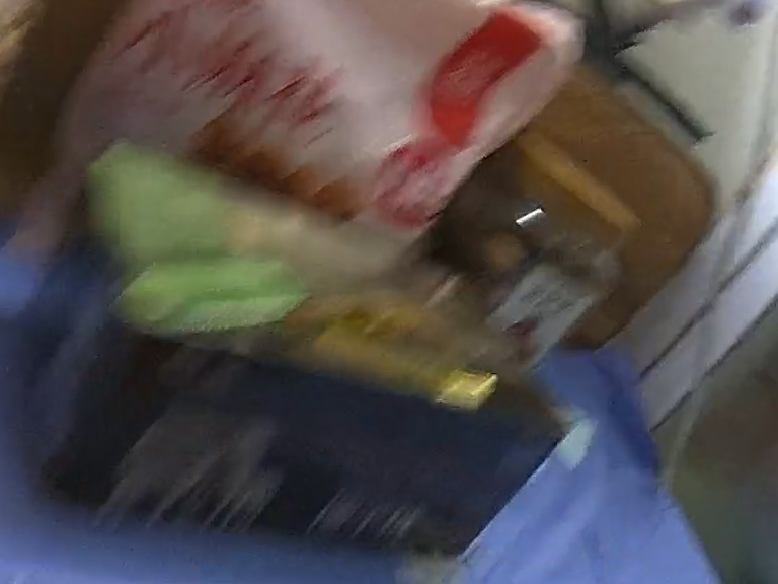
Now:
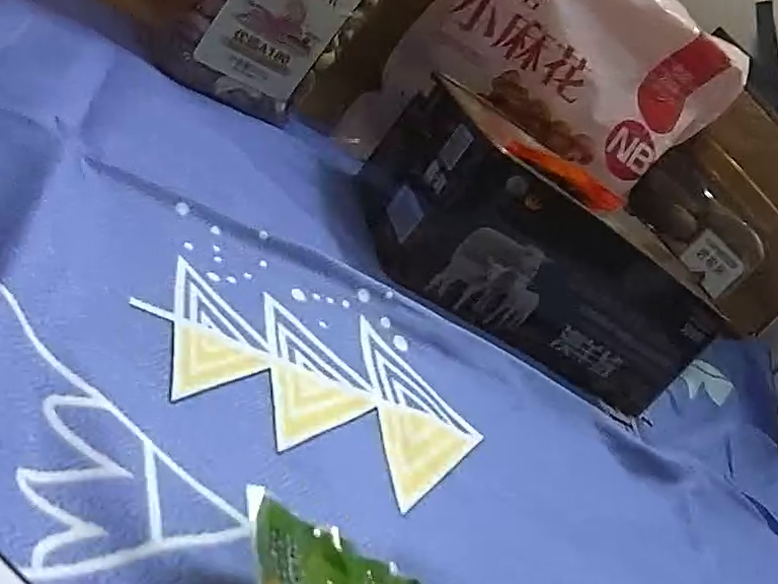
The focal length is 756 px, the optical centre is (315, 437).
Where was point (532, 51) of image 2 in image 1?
[251, 79]
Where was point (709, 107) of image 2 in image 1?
[524, 100]
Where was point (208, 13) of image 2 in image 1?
out of view
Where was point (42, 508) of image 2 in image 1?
out of view
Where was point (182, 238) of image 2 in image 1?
out of view
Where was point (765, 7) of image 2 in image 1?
out of view
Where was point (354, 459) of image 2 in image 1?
out of view
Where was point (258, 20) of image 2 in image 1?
out of view
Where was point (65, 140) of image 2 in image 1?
out of view
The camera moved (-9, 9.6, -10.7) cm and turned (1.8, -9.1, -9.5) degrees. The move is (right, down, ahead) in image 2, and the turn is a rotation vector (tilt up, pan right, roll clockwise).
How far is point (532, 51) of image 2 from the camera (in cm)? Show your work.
Match in image 1: (251, 79)
Lens distortion: too large to triangulate
Estimated depth ~ 41.6 cm
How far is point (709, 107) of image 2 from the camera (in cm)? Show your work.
Match in image 1: (524, 100)
Lens distortion: too large to triangulate
Estimated depth ~ 46.3 cm
